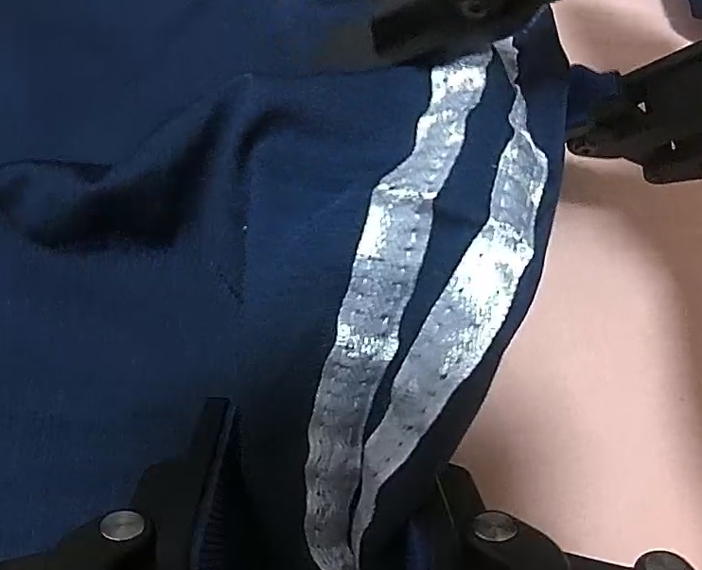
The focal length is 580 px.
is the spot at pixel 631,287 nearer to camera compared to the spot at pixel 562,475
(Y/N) N.
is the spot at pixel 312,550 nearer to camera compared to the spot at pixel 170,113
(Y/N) Y.
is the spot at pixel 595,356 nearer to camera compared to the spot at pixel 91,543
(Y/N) N.
